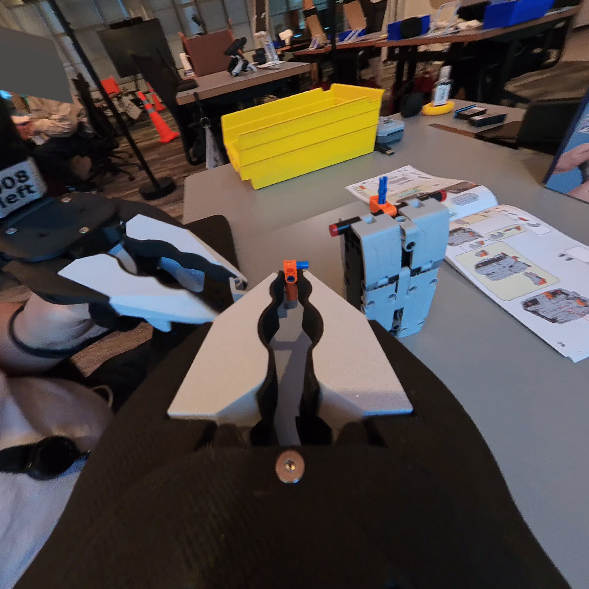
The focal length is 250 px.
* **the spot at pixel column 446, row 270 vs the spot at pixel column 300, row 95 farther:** The spot at pixel column 300, row 95
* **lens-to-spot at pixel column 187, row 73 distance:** 262.4 centimeters
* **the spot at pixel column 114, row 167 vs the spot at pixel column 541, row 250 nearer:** The spot at pixel column 541, row 250
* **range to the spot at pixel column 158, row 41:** 458.5 centimeters
